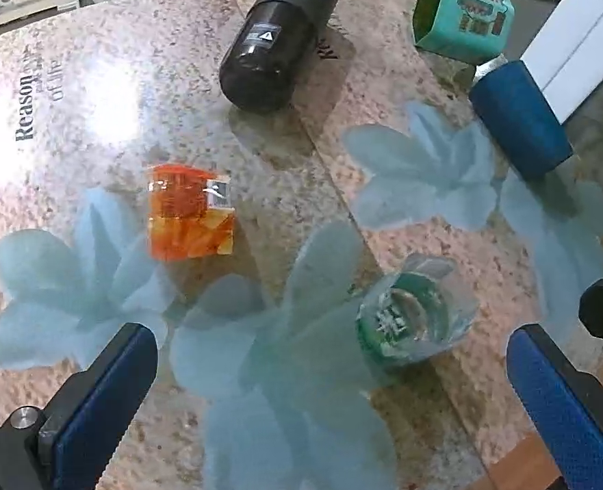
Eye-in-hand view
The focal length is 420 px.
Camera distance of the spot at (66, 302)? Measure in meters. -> 0.273 m.
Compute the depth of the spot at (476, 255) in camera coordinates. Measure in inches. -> 13.7 in.
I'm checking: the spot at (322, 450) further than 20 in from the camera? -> No.
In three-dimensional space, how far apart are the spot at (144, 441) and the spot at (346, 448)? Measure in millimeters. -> 138 mm.
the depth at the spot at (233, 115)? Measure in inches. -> 14.2 in.
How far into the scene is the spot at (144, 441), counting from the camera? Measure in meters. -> 0.248 m.
